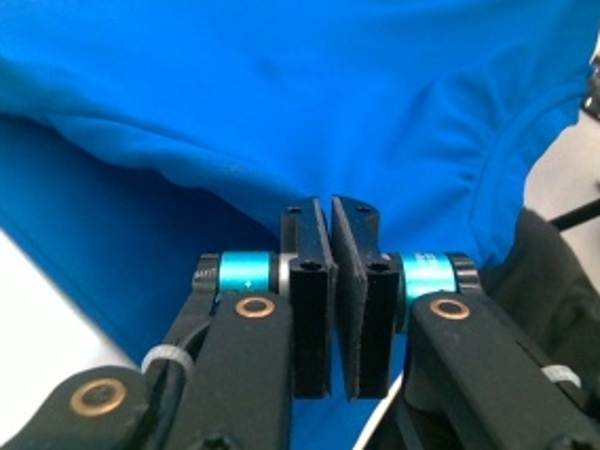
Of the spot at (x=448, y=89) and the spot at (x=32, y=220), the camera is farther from the spot at (x=448, y=89).
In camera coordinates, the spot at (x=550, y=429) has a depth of 5.1 cm.
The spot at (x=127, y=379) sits 5.9 cm from the camera.
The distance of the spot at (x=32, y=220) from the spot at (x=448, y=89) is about 18.8 cm.
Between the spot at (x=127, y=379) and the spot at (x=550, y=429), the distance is 5.1 cm.
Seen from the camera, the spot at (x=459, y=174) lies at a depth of 20.2 cm.
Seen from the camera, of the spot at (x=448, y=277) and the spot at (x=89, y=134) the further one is the spot at (x=89, y=134).
